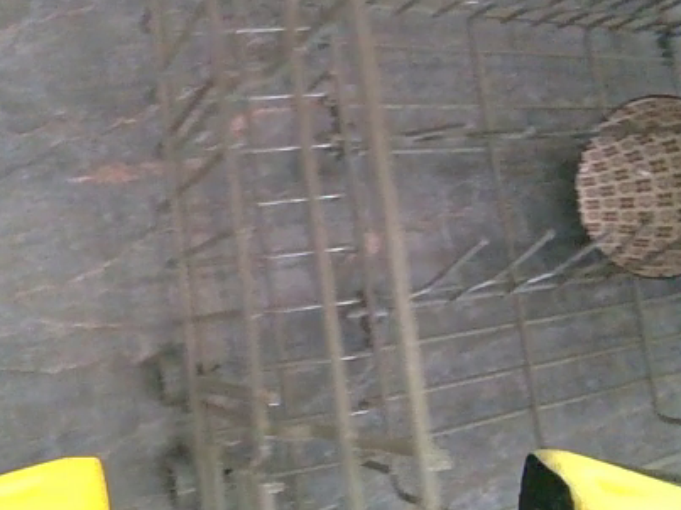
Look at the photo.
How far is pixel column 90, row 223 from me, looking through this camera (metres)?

0.354 metres.

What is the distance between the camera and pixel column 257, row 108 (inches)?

16.1 inches.

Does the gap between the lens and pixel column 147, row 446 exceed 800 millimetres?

No.

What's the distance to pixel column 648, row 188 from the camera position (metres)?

0.464 metres.

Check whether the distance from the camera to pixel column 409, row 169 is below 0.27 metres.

No.

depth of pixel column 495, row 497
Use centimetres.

44.7 centimetres.

